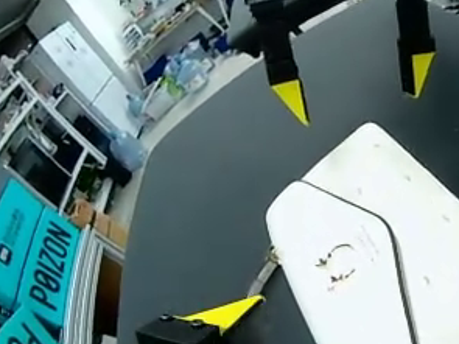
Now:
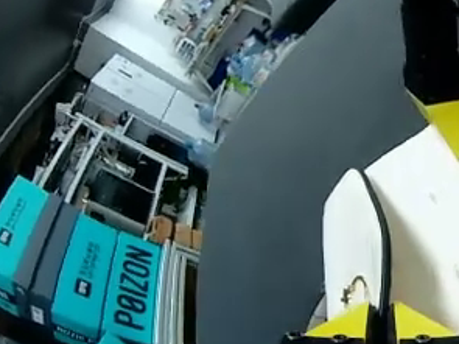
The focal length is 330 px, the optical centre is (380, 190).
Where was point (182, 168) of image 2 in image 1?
[101, 158]
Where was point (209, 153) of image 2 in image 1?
[131, 148]
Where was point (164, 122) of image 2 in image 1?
[94, 105]
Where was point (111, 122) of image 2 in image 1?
[46, 91]
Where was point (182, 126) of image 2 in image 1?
[110, 115]
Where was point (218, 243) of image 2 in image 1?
[149, 234]
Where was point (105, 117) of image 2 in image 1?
[41, 84]
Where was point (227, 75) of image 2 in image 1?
[164, 74]
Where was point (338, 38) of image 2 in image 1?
hidden
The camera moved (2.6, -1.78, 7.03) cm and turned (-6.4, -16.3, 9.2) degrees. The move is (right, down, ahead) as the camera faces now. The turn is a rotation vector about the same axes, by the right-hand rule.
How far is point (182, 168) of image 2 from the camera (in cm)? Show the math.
Match in image 1: (101, 158)
Lens distortion: too large to triangulate
Depth by eye ≈ 316.4 cm
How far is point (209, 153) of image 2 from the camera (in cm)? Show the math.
Match in image 1: (131, 148)
Lens distortion: too large to triangulate
Depth by eye ≈ 316.0 cm
